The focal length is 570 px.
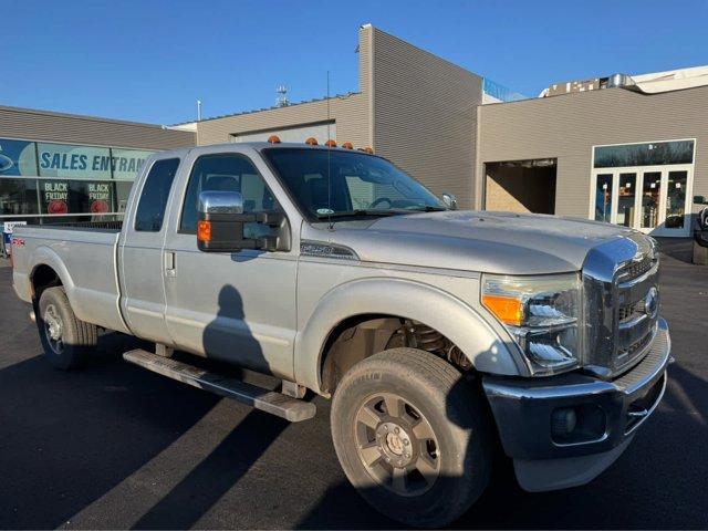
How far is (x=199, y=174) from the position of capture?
4.19m

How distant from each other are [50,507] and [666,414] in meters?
4.25

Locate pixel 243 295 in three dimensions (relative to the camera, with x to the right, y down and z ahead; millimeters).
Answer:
(-699, 193, 3633)

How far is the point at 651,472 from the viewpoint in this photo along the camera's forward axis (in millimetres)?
3484

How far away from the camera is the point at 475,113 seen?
23.8m

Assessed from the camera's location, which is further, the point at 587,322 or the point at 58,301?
the point at 58,301

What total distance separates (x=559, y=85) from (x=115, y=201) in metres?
19.2

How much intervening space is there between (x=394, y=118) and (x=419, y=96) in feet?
5.48

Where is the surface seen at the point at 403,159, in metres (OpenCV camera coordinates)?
(1.73, -3.72, 20.12)

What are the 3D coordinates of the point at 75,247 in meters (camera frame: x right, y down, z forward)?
(-2.50, -0.16, 5.14)

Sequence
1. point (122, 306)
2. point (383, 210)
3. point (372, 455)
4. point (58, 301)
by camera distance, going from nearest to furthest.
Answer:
1. point (372, 455)
2. point (383, 210)
3. point (122, 306)
4. point (58, 301)

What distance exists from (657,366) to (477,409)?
3.55ft

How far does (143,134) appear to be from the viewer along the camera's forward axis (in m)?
21.6

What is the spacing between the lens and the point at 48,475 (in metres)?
3.53

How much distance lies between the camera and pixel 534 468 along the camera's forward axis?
2.61 metres

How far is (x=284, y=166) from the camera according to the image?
372 centimetres

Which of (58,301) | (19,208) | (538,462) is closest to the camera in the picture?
(538,462)

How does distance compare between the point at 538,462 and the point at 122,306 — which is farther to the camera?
the point at 122,306

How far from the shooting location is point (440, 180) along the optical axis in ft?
72.8

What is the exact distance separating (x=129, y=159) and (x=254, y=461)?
1982 centimetres

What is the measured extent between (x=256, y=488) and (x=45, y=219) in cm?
1836

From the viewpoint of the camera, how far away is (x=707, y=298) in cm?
925
